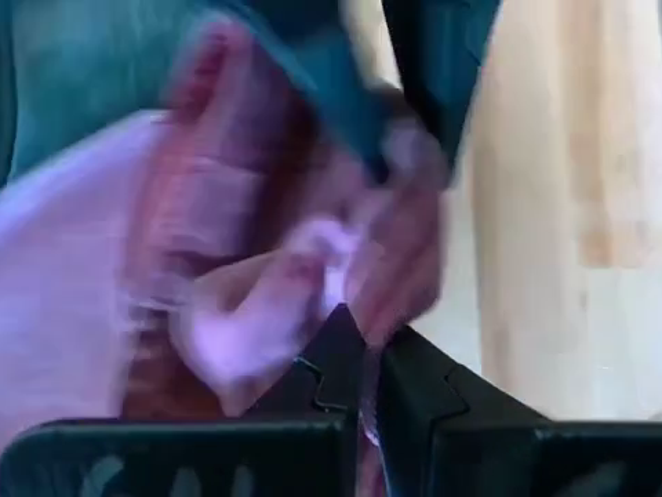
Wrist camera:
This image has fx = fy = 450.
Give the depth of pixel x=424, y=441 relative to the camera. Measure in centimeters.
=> 6.3 cm
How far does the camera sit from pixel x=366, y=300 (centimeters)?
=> 9.7 cm
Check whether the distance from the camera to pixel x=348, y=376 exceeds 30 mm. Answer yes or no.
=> yes
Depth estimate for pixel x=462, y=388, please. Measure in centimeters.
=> 6.6 cm
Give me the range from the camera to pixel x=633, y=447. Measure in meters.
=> 0.035 m
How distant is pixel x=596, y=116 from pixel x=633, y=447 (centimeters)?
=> 20.6 cm
